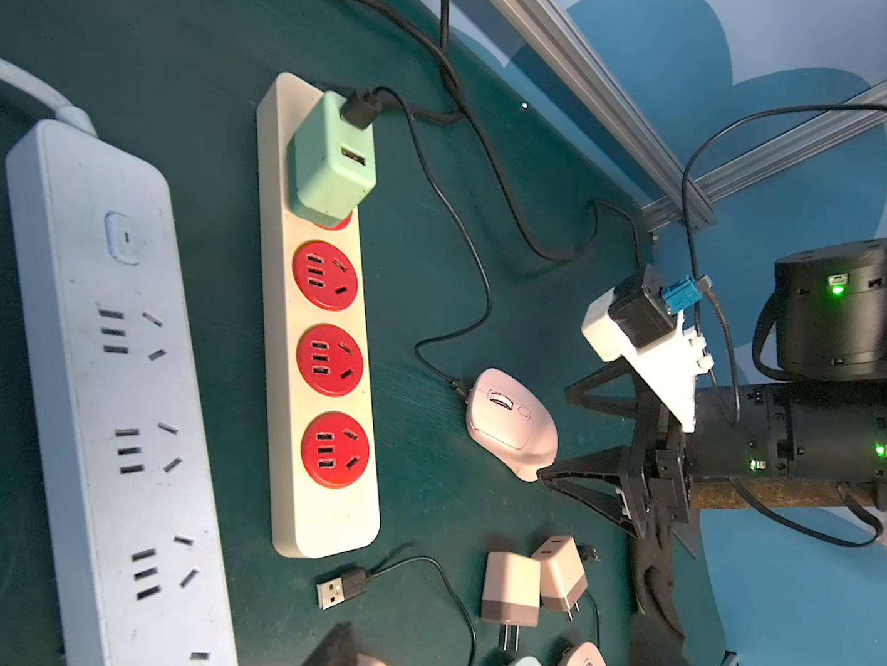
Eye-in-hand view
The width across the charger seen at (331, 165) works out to 42 mm.
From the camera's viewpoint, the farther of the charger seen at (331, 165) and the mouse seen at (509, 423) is the mouse.
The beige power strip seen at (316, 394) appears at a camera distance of 209 mm.
